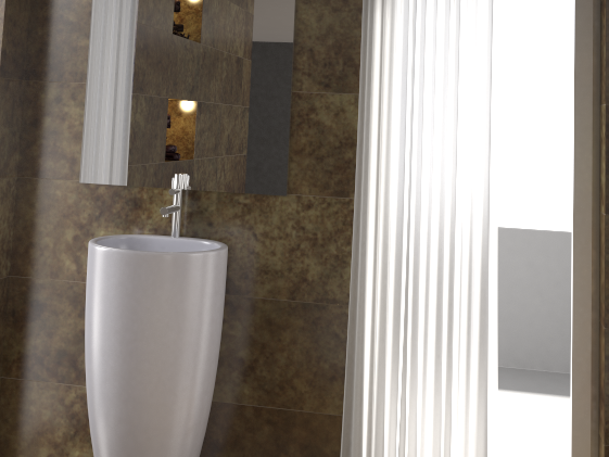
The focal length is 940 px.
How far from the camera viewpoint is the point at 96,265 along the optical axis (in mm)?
3048

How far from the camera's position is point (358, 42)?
3233 millimetres

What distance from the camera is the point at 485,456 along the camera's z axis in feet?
10.7

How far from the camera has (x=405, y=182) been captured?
3248 mm

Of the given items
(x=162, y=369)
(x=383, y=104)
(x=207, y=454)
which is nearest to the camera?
(x=162, y=369)

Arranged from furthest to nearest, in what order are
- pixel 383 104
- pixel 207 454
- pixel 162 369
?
pixel 207 454 > pixel 383 104 > pixel 162 369

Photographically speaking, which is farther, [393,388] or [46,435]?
[46,435]

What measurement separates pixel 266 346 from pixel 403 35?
3.82ft

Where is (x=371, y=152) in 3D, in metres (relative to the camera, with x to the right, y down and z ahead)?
(0.23, -0.26, 3.25)

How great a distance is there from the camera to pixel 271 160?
332 cm

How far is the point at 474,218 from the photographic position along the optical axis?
3.22 metres

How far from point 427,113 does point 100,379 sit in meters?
1.36

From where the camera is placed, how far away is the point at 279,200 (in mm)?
3333

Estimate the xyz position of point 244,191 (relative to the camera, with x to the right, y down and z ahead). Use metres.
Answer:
(-0.21, -0.13, 3.34)

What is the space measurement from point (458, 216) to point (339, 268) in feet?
1.45

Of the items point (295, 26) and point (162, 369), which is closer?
point (162, 369)

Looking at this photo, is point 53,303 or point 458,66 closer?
point 458,66

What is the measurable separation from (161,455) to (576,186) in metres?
1.60

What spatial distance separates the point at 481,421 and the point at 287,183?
97 centimetres

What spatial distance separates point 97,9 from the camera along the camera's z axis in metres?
3.37

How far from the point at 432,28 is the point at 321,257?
0.87 m

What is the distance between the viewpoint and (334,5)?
10.6 ft

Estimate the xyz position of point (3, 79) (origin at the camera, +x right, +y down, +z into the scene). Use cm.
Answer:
(-107, -52, 329)
